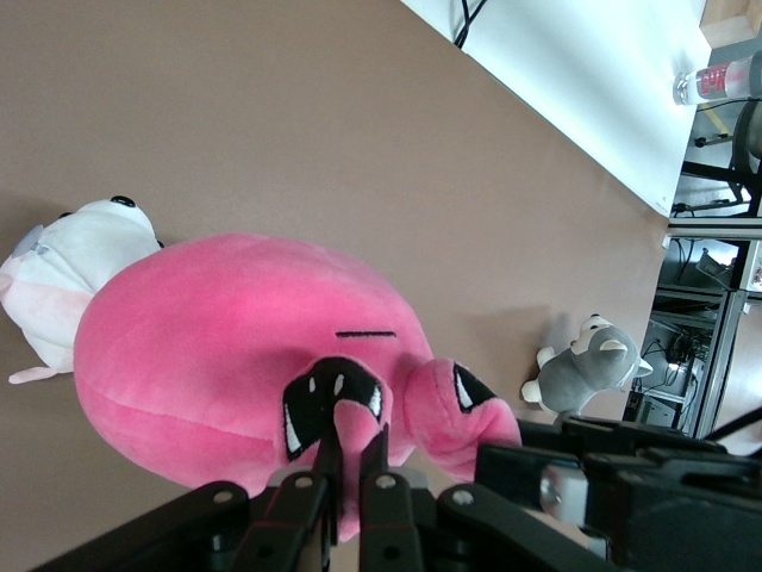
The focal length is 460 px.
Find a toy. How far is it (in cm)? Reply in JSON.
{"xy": [238, 333], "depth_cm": 17.9}
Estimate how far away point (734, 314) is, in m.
1.488
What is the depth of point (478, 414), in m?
0.179
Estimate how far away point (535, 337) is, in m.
0.838
